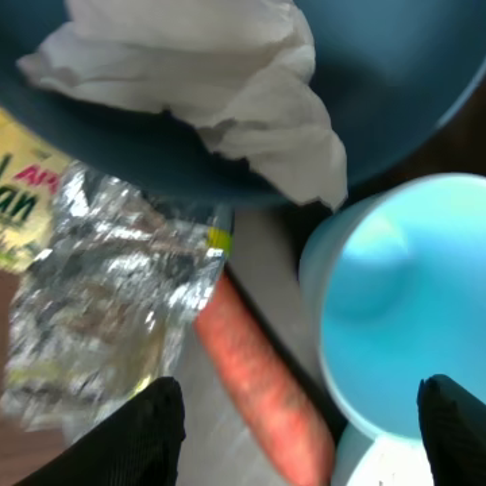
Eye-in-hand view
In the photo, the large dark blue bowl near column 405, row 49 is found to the right of the gripper.
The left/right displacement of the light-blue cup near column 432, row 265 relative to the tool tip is 2 inches to the right.
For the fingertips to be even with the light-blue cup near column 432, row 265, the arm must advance 4 inches.
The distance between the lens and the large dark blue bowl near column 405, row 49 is 7 inches.
